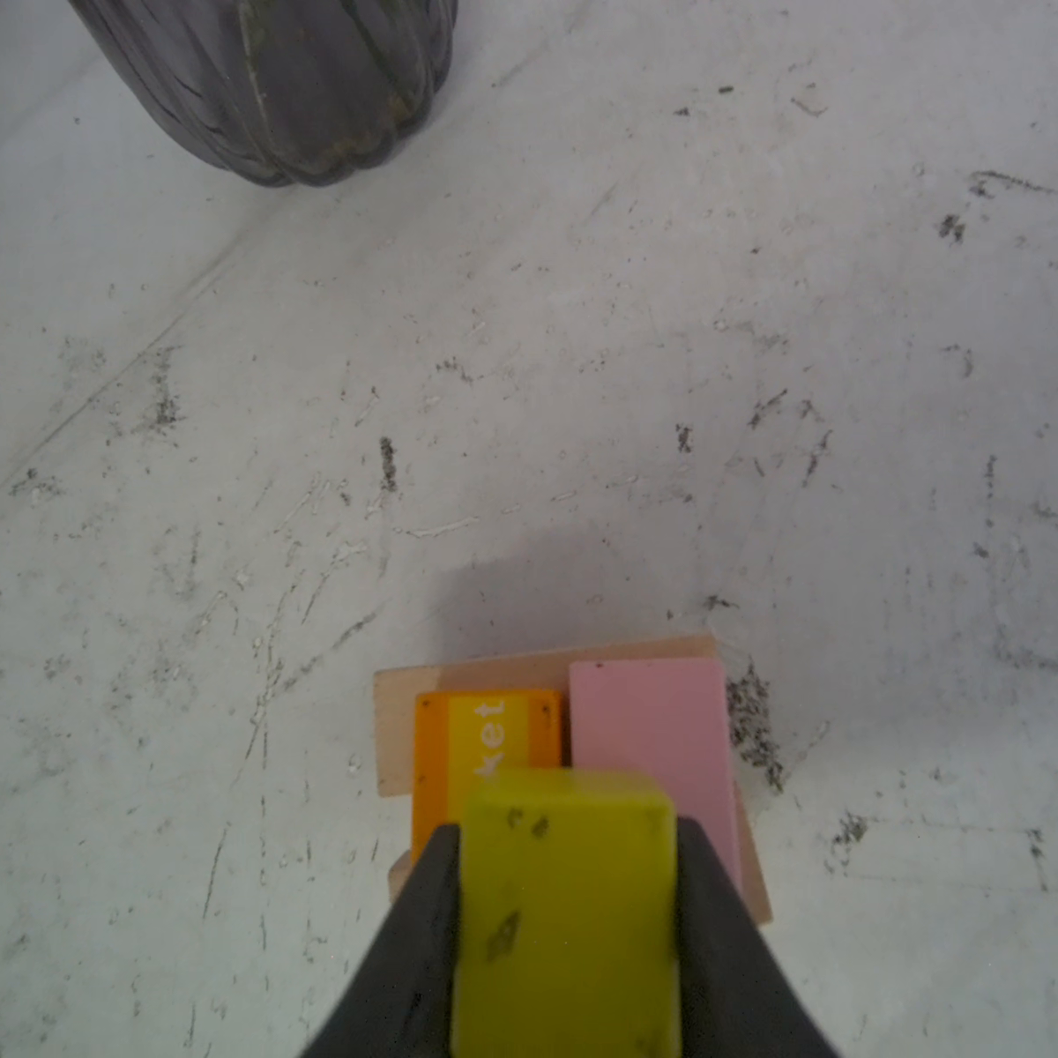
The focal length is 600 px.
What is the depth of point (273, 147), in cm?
17.2
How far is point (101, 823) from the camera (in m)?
0.160
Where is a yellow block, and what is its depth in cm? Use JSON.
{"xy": [567, 843], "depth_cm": 8.0}
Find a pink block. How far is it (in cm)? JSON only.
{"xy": [650, 711], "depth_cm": 11.2}
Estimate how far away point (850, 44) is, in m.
0.182
